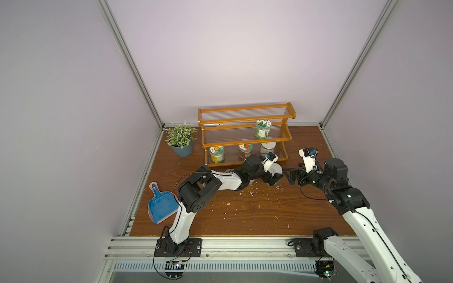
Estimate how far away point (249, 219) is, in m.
0.827
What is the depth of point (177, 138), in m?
0.940
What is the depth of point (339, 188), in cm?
54.6
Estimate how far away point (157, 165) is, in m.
1.053
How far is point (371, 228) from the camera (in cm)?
44.6
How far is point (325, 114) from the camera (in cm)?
119.5
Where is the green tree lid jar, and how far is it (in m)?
(262, 129), 0.904 m
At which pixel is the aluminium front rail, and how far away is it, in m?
(251, 248), 0.766 m
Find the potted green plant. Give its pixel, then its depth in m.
(180, 138), 0.965 m
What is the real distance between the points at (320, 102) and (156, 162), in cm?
111.0
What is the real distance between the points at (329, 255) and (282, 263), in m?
0.200
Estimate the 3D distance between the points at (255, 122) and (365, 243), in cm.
63.5
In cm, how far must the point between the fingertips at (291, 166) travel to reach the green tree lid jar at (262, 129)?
25.2
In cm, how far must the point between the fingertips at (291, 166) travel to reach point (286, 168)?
6.3
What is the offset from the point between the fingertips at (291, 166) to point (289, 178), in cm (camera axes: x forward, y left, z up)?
-6.7, 3.2, -3.9
